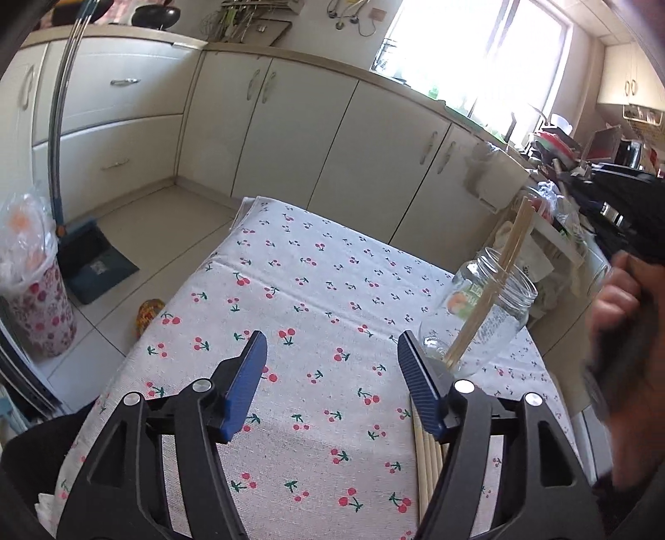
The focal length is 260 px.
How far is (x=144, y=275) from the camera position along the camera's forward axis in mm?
671

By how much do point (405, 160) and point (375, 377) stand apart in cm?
87.4

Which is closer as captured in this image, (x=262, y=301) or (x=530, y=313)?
(x=262, y=301)

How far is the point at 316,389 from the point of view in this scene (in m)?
0.168

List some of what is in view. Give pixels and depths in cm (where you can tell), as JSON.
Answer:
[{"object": "cherry-print tablecloth", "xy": [308, 290], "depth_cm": 25.1}, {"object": "clear glass jar", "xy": [491, 307]}, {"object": "lined bin", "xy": [38, 299]}]

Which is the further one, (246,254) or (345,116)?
(345,116)

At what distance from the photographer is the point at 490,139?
2.390 ft

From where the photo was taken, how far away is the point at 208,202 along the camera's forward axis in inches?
44.57

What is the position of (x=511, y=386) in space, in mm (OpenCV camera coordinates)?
(227, 147, 239)

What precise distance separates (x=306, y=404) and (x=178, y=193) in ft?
4.261

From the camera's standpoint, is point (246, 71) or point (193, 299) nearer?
point (193, 299)

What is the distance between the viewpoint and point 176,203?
1032 mm

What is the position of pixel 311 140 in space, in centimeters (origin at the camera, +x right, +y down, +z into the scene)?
(-7.5, -50.7, 91.2)

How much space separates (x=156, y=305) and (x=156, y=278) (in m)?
0.210

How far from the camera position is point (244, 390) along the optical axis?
80 millimetres

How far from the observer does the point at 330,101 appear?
0.815 meters

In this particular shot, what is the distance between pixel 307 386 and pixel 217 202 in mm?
1190

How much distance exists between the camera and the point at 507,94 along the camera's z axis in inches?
39.74
